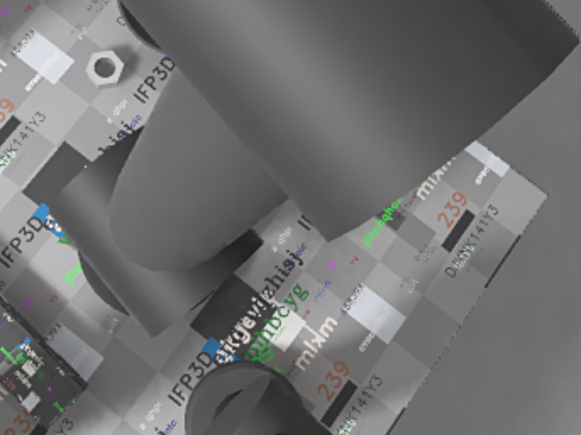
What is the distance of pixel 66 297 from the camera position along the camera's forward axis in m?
0.659

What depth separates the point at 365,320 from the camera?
71.0cm

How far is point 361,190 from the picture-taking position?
21.6cm

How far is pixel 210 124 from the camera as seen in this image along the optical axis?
10.81 inches

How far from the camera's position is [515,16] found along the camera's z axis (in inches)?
8.31

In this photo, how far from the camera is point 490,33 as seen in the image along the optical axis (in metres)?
0.205
